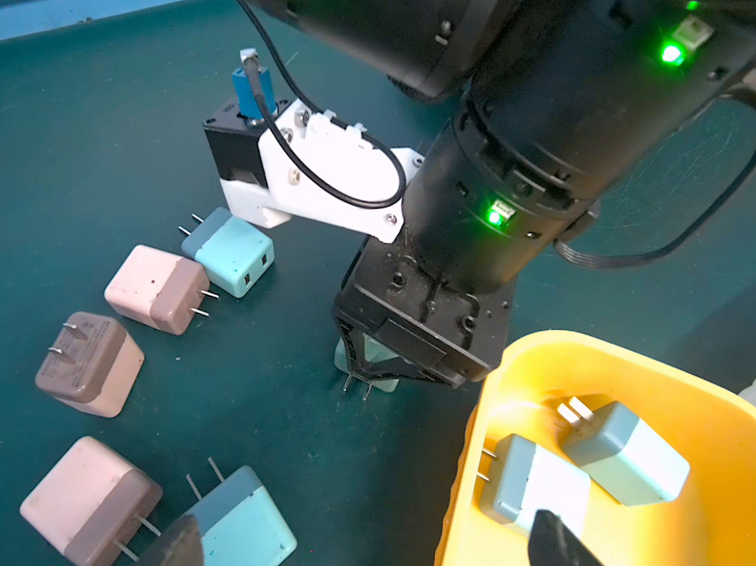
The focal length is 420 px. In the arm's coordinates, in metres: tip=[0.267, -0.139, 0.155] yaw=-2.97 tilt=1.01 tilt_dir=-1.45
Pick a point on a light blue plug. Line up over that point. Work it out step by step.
Light blue plug: at (245, 535)
Going straight down, the gripper lands at: (343, 528)
Gap right in the image ≈ -0.045 m
Gap up in the image ≈ -0.003 m
Image right, in the arm's axes = (cos(yaw), sin(yaw)) = (cos(-2.97), sin(-2.97)) = (-0.985, -0.171)
Image up, in the arm's axes = (-sin(yaw), cos(yaw)) = (0.171, -0.985)
Move = gap right × image right + gap up × image up = -0.045 × (-0.985, -0.171) + (-0.003) × (0.171, -0.985) = (0.044, 0.011) m
Target = tip + move = (0.267, -0.139) + (0.044, 0.011) = (0.311, -0.128) m
Length of the move = √(0.044² + 0.011²) = 0.045 m
Already lined up (within 0.02 m)? 0.045 ≥ 0.02, so no
